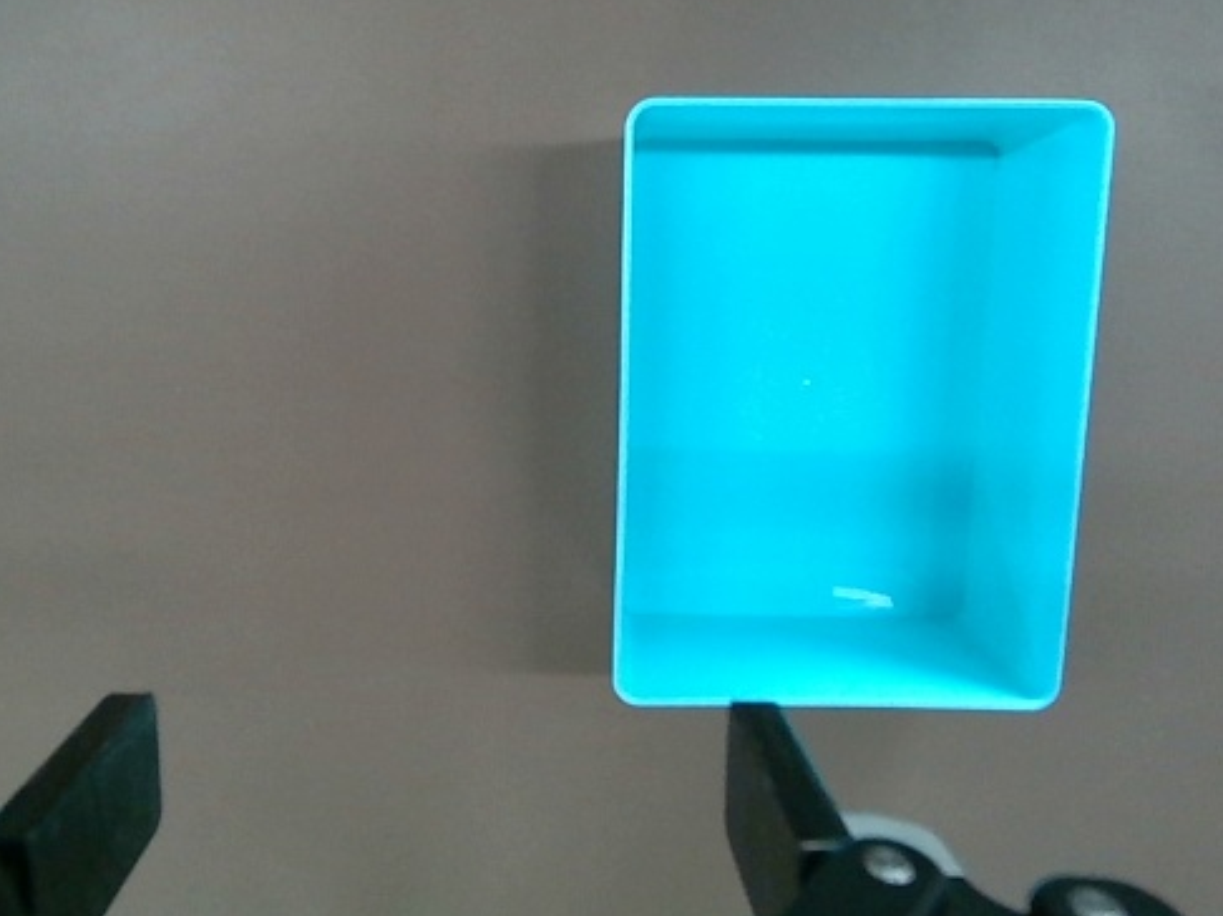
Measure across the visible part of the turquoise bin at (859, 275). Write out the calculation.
Physical size ≈ 25.2 cm
Opposite edges: (622, 397), (1087, 407)
Apparent size = √((1087 − 622)² + (407 − 397)²) = 465 px
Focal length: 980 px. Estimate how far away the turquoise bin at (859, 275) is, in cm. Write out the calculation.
Distance from the camera = focal length × physical size ÷ apparent size = 980 × 25.2 ÷ 465 = 53.1 cm
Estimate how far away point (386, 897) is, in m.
0.65
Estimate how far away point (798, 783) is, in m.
0.12
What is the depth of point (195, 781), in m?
0.64
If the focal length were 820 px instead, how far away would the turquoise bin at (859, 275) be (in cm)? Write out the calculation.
Distance from the camera = focal length × physical size ÷ apparent size = 820 × 25.2 ÷ 465 = 44.4 cm
